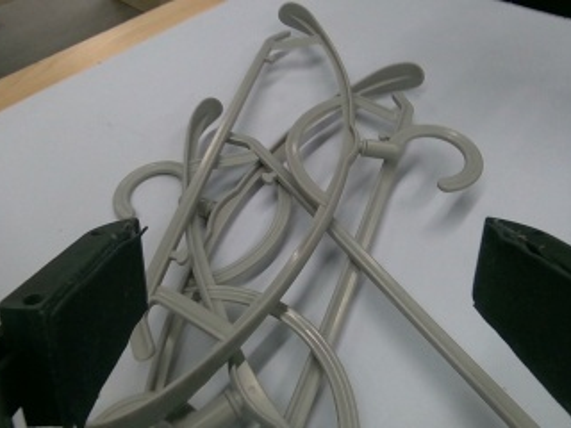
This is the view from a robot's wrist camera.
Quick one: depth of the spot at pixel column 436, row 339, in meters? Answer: 0.215 m
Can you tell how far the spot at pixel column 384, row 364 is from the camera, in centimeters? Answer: 21.4 cm
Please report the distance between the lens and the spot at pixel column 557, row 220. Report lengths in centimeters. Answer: 27.5 cm
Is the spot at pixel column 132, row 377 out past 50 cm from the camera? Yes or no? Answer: no
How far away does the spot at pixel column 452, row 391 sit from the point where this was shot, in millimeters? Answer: 206 mm
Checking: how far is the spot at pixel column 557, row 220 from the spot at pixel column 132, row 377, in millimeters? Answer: 294 mm
